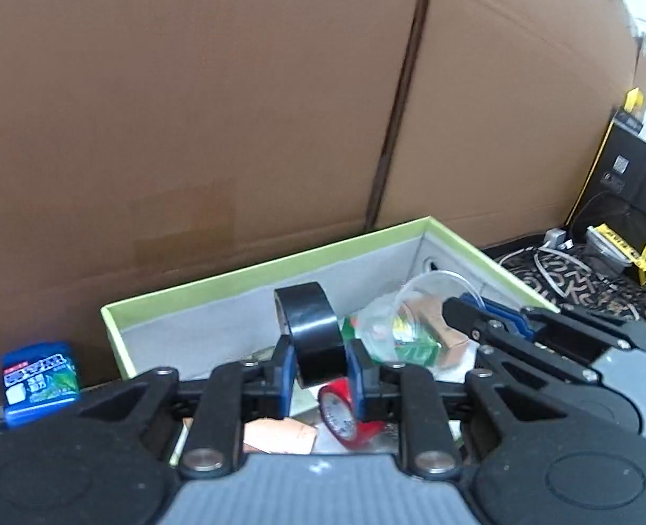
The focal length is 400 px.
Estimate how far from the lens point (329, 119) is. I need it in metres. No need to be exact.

Maybe 0.25 m.

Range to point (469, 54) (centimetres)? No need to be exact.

Somewhere near 28 cm.

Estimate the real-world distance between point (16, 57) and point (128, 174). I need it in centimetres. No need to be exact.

Straight line: 9 cm.

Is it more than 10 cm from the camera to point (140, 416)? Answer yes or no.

no

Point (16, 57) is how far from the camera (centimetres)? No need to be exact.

Estimated at 12 cm.

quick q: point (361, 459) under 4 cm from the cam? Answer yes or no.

no

